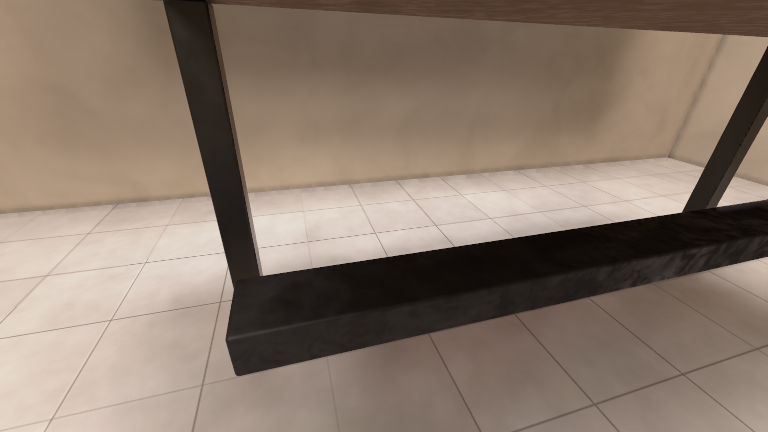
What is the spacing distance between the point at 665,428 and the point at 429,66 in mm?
1722

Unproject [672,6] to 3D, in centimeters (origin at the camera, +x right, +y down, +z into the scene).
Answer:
(37.3, -27.1, 41.2)

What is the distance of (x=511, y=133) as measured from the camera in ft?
6.966

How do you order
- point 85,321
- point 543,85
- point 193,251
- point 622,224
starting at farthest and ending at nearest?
point 543,85 → point 193,251 → point 85,321 → point 622,224

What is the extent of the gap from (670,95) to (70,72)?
361.8 centimetres

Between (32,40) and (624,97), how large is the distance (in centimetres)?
326.2

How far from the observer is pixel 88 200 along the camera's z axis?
1.589m

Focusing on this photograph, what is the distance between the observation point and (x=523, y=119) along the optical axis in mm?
2101

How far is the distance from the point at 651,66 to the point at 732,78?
0.598 meters

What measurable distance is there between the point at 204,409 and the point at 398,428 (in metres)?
0.444

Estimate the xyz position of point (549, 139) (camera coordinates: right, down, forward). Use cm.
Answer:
(116.0, -53.6, 223.6)

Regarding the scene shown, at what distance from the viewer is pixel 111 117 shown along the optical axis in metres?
1.463

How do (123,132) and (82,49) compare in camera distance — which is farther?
(123,132)

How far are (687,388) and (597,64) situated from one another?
2.000 m

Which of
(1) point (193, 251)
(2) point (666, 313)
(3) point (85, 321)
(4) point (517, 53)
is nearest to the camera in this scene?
(3) point (85, 321)

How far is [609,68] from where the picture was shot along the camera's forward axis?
211.3 cm

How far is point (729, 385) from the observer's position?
0.819 metres

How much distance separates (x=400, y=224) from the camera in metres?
1.524

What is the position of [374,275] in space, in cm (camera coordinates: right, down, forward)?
(-1.2, 7.7, 41.5)

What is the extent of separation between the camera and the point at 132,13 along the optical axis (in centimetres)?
132.5

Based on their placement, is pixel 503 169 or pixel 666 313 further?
pixel 503 169

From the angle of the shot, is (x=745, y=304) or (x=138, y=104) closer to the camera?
(x=745, y=304)

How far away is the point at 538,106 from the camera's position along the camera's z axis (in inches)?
82.23
